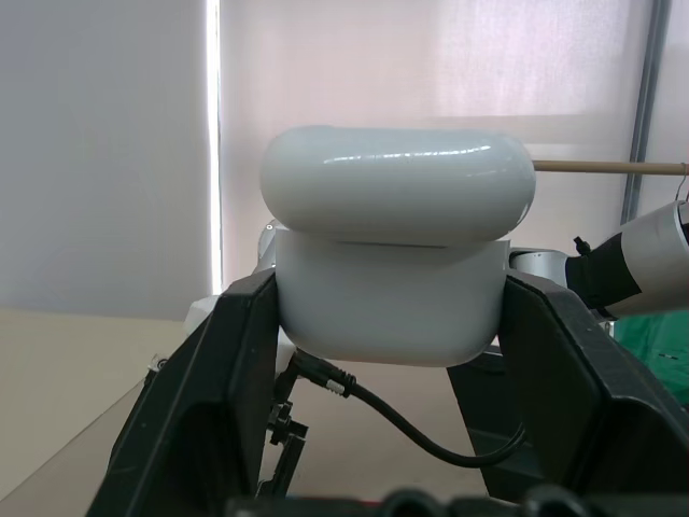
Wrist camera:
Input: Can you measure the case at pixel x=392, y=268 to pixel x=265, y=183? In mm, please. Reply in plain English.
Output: In the real scene, the case at pixel x=392, y=268 and pixel x=265, y=183 are separated by 31mm, point to point.
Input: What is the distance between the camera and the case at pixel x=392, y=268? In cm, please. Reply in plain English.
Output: The case at pixel x=392, y=268 is at a depth of 8.8cm.
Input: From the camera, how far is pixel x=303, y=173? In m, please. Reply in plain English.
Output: Pixel x=303, y=173 is at a depth of 0.074m.
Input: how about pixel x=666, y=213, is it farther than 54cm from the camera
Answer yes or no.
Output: No
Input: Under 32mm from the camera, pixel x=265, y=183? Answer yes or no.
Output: No
